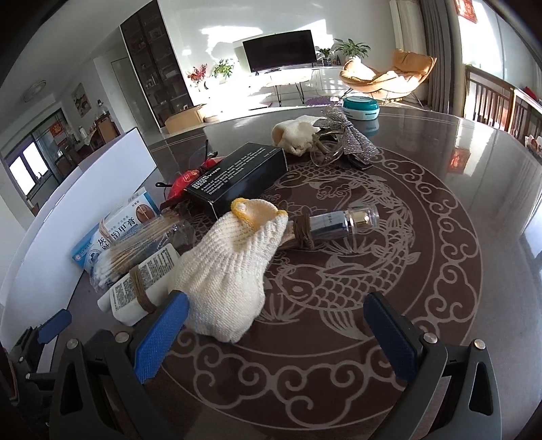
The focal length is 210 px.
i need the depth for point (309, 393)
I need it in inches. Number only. 3.7
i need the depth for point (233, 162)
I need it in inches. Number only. 8.5
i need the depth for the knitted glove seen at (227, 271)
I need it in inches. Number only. 4.5
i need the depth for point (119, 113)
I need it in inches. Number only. 110.9
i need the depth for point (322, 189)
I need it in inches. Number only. 8.2
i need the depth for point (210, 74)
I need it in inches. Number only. 86.0
